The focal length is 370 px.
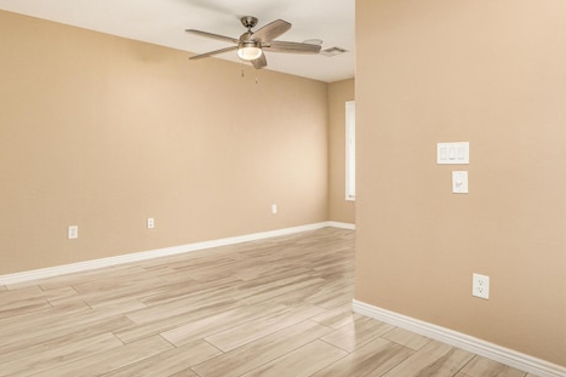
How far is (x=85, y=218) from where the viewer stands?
12.8ft

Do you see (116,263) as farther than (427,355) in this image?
Yes

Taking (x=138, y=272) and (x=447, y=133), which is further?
(x=138, y=272)

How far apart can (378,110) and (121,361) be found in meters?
2.25

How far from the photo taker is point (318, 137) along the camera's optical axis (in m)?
6.54

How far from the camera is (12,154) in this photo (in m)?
3.39

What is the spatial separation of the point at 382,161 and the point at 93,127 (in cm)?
308

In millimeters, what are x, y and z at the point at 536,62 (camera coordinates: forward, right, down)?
(1972, 1294, -653)

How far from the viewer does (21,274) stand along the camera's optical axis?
11.4 feet

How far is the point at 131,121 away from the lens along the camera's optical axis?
13.8ft

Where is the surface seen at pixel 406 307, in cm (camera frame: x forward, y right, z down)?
(257, 81, 78)

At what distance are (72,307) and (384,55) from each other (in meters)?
3.02

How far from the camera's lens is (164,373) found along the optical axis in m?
1.98

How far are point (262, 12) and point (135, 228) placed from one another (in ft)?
9.15

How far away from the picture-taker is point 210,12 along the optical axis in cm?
348

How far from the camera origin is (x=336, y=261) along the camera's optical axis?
4.39 metres

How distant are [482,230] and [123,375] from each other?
212cm

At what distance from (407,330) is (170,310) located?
1.70m

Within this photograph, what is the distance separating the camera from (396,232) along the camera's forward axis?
2.58 metres

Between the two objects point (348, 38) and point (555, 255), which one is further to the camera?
point (348, 38)

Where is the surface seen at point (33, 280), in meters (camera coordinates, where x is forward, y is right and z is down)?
(3.51, -2.45, 0.90)

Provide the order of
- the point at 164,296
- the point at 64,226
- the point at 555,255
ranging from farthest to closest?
the point at 64,226 > the point at 164,296 > the point at 555,255

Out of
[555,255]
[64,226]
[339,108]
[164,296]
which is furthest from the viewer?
[339,108]
